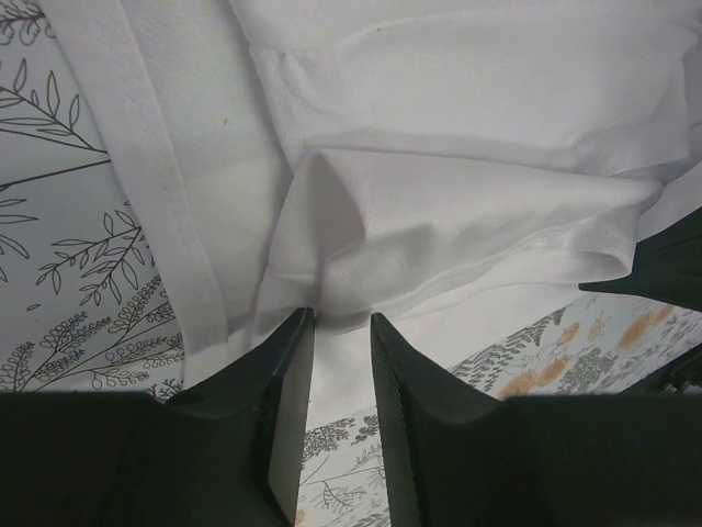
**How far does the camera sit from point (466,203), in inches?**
6 inches

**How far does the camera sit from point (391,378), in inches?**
4 inches

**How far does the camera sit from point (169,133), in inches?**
4 inches

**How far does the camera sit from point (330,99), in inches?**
5 inches

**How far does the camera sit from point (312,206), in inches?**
5 inches

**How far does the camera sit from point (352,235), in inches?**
5 inches

